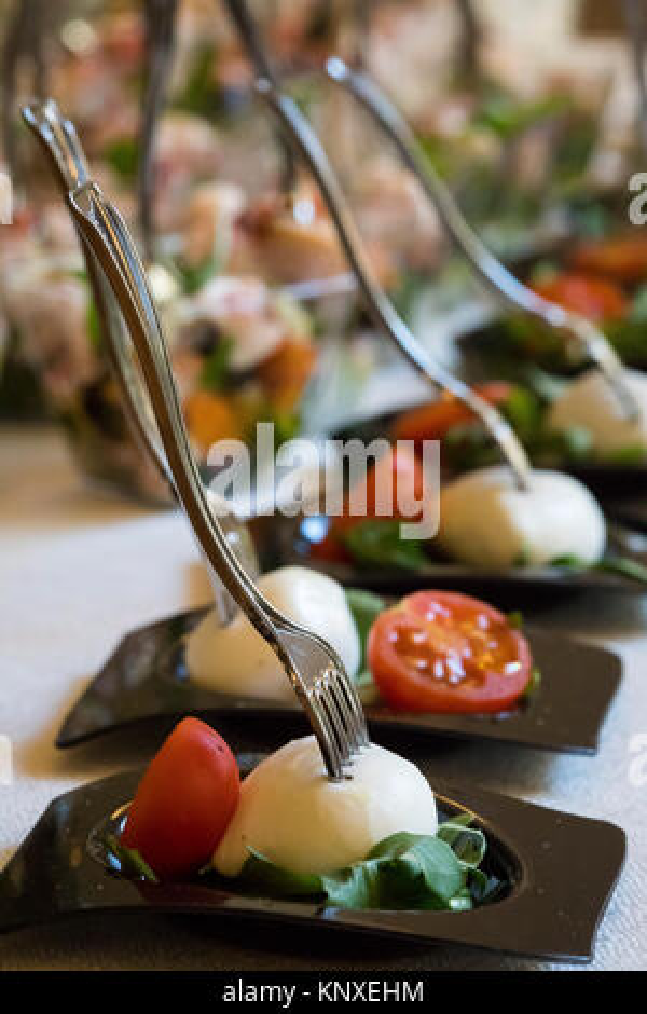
What would the black rectangular plate located at [173, 697] measure tip to tip?
Maybe 9.8 centimetres.
Roughly how long would you say the white mozzarella ball located at [324, 810] is?
That's around 3.2 centimetres.
What's the real length of the green leaf garnish located at [391, 872], longest dimension?
About 3.6 centimetres.
Ranking the red cherry tomato located at [184, 801] and the black rectangular plate located at [173, 697] by distance from the camera, which comes out farther?
The black rectangular plate is further away.
